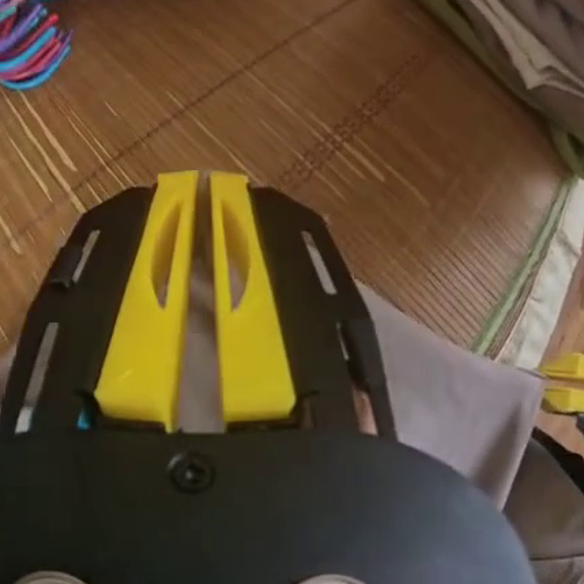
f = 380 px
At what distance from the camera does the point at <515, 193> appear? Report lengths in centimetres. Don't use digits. thirty-five centimetres
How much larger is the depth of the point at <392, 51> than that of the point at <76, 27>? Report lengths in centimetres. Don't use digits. seven centimetres
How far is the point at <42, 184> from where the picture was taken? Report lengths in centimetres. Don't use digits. twenty-five centimetres
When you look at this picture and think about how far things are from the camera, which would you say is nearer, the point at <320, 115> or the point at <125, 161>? the point at <125, 161>
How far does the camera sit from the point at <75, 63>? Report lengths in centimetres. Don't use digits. twenty-seven centimetres
